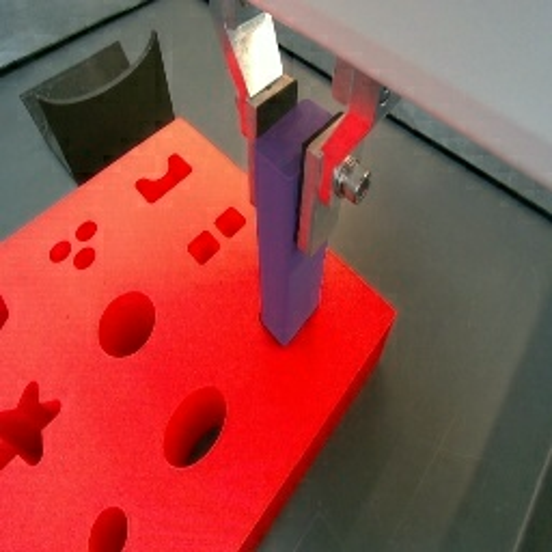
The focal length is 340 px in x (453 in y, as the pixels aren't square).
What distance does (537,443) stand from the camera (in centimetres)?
21.8

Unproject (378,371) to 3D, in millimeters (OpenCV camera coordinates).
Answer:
(79, 51, 243)

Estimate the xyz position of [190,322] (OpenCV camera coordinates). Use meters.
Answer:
(-0.048, 0.020, 0.208)

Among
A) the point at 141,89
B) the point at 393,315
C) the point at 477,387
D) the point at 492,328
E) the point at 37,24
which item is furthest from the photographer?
the point at 37,24

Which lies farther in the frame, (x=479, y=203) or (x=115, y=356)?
(x=479, y=203)

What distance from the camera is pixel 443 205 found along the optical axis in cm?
31.5

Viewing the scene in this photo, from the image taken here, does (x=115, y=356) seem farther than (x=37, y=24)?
No

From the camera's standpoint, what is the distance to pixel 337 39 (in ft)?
0.258

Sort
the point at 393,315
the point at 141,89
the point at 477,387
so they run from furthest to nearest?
the point at 141,89, the point at 477,387, the point at 393,315

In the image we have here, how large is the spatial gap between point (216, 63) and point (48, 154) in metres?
0.218

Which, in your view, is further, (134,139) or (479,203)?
(134,139)

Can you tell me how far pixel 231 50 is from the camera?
119 mm

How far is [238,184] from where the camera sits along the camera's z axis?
263mm

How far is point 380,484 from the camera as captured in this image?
0.209m

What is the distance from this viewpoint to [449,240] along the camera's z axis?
0.974 ft

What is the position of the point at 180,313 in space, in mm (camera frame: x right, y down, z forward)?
(-56, 17, 210)

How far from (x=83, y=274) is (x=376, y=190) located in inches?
10.15

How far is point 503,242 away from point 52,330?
354mm

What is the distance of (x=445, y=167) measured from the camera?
0.340 meters

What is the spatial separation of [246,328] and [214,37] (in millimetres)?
393

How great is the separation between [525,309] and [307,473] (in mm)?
199

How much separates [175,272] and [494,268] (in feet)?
0.849

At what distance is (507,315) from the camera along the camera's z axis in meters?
0.261
